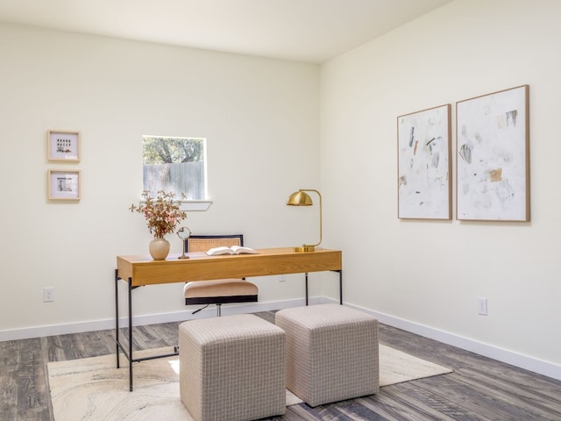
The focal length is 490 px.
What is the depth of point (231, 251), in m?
3.19
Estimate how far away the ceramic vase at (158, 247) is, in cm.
296.7
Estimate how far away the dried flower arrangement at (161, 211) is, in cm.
305.3
